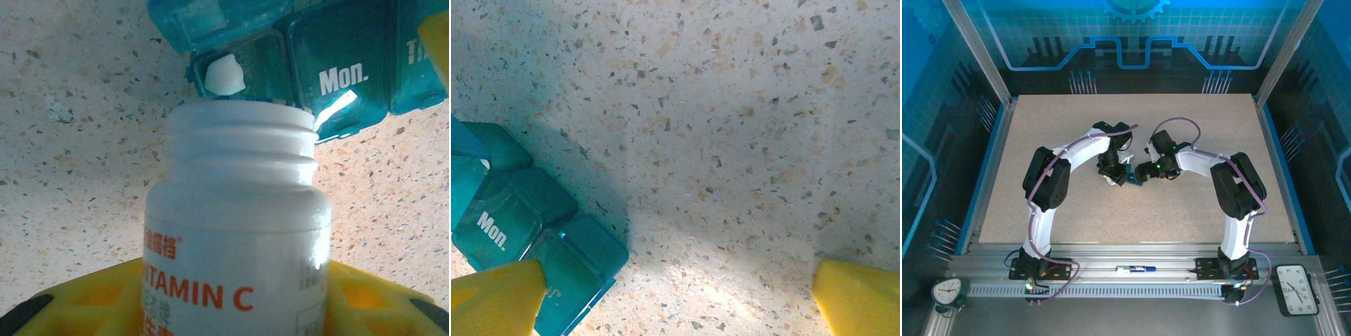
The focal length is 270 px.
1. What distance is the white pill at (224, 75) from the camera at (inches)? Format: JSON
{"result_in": 3}
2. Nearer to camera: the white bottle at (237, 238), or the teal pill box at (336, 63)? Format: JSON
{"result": "white bottle"}
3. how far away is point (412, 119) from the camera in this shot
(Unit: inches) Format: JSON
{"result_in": 5}
